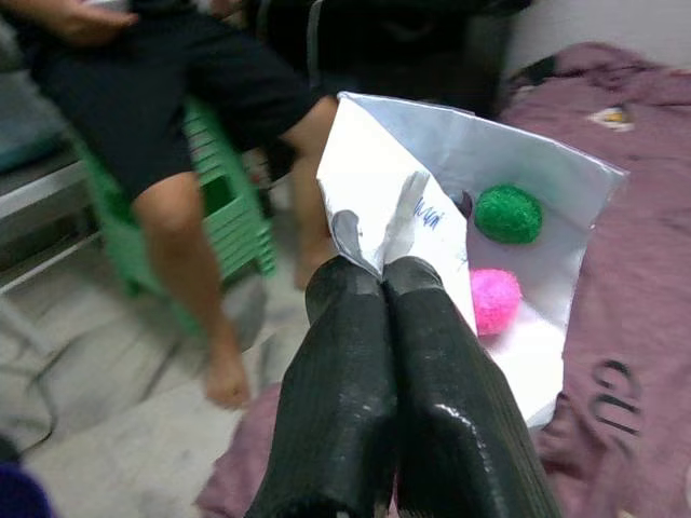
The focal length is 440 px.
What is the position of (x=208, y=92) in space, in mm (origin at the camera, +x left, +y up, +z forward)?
(272, 330, 888)

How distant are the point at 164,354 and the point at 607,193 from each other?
3.526 feet

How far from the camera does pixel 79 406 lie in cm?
94.2

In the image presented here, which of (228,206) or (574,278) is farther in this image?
(228,206)

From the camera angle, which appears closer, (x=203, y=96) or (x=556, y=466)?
(x=556, y=466)

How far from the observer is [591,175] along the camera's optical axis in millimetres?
130

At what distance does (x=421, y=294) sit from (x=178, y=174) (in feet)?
2.354

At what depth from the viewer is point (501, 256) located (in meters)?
0.145

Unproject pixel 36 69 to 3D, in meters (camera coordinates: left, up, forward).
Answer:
(0.570, 0.346, 0.819)

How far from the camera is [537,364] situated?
0.141 m

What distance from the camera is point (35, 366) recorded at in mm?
1030

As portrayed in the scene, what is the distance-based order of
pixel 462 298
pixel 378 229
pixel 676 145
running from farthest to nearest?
pixel 676 145, pixel 462 298, pixel 378 229

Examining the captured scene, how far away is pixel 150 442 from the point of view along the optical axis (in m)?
0.875

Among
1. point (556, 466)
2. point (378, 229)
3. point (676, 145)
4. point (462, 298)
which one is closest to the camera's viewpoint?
point (378, 229)

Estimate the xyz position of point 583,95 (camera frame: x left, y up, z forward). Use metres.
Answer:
(-0.573, 0.381, 1.040)

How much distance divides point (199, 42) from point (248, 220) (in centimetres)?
40.4

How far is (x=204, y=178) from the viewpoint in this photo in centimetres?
94.5

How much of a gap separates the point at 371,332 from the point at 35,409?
114.2 cm

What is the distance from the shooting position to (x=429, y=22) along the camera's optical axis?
982mm

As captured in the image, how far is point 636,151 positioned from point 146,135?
0.918 metres

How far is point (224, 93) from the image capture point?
0.891 meters

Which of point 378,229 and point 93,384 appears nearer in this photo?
point 378,229

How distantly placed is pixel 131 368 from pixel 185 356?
121mm
